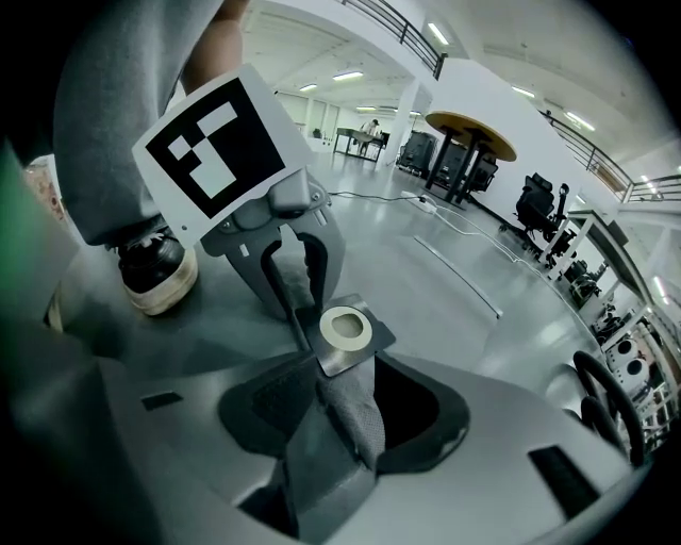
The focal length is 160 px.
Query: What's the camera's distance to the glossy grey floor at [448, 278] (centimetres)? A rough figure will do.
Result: The camera is 32 centimetres from the glossy grey floor at [448, 278].
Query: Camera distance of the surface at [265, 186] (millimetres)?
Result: Depth: 101 millimetres.
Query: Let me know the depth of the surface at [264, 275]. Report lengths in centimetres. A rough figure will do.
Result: Somewhere near 15 centimetres.
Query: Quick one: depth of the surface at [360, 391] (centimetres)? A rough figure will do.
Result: The camera is 14 centimetres from the surface at [360, 391].
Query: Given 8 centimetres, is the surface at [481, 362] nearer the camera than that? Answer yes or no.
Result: No.
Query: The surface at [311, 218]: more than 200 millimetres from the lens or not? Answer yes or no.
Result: No.
